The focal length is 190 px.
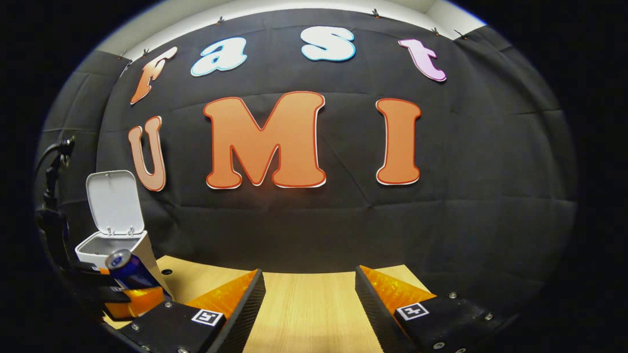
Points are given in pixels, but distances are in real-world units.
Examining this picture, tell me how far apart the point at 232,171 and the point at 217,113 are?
0.699 feet

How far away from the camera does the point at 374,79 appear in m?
0.486

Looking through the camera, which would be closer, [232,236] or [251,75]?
[251,75]

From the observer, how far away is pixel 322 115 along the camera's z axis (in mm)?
494

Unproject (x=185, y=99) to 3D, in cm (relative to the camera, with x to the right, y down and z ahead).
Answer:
(-44.1, -32.0, 47.5)

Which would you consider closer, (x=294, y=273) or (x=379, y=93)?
(x=379, y=93)

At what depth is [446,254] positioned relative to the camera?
1.890 feet

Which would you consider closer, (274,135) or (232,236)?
(274,135)

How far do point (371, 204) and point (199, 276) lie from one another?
0.691 metres

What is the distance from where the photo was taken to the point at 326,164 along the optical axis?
1.691 feet

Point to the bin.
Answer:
(111, 244)

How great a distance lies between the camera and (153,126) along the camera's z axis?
432mm

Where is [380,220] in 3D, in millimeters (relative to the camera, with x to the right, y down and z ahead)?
(220, 158, 553)

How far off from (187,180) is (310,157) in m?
0.419

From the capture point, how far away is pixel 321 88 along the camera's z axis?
0.487m

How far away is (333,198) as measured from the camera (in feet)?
1.752

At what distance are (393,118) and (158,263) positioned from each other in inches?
44.35

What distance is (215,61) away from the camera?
1.556 feet
